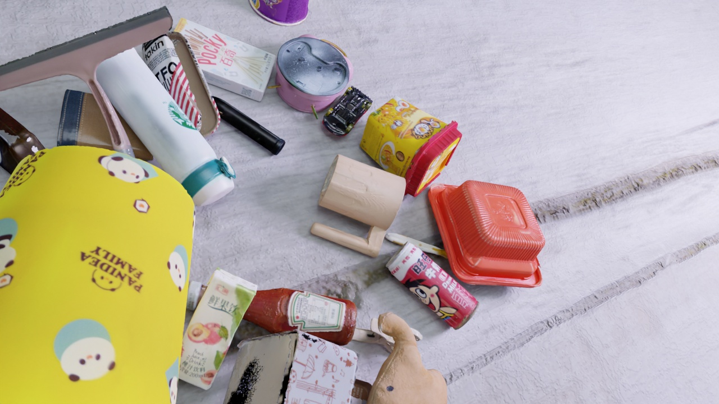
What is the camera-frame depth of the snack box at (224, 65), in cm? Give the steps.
Edge pixels: (173, 30), (272, 70)
Physical span across the view ≈ 16.5 cm
Apparent span = √((272 - 173)² + (70 - 30)²) = 107 px
Focal length ≈ 520 px
Depth = focal length · physical span / apparent span = 520 · 16.5 / 107 = 80.2 cm
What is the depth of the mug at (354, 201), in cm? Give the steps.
Edge pixels: (373, 166), (342, 246)
Physical span across the view ≈ 12.2 cm
Apparent span = √((373 - 342)² + (246 - 166)²) = 86 px
Depth = focal length · physical span / apparent span = 520 · 12.2 / 86 = 73.8 cm
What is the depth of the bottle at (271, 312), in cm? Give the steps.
Edge pixels: (188, 294), (356, 324)
Physical span across the view ≈ 20.9 cm
Apparent span = √((356 - 188)² + (324 - 294)²) = 171 px
Depth = focal length · physical span / apparent span = 520 · 20.9 / 171 = 63.6 cm
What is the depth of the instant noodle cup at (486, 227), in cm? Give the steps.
Edge pixels: (440, 234), (543, 234)
Physical span across the view ≈ 15.8 cm
Apparent span = 543 - 440 = 103 px
Depth = focal length · physical span / apparent span = 520 · 15.8 / 103 = 79.8 cm
